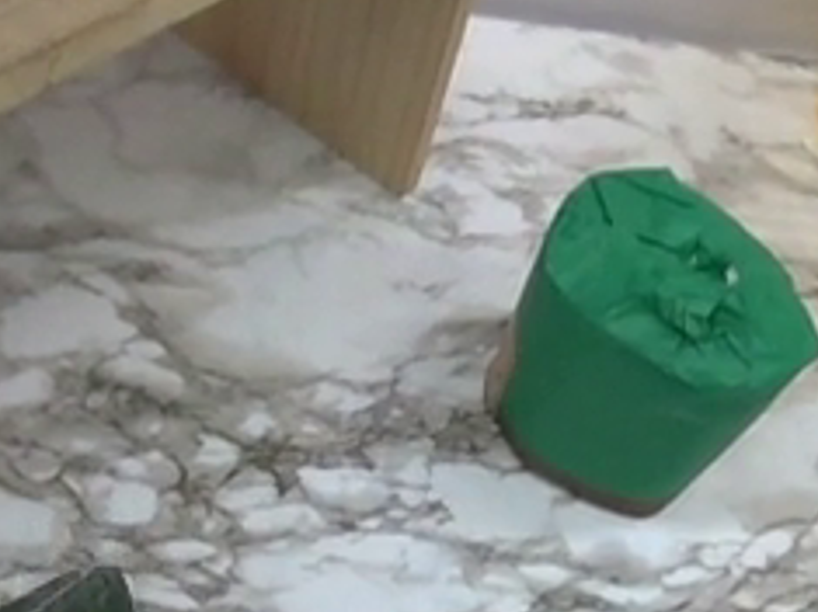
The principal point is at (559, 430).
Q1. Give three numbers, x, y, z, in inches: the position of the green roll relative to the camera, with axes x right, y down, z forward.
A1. (1.4, -1.5, 21.5)

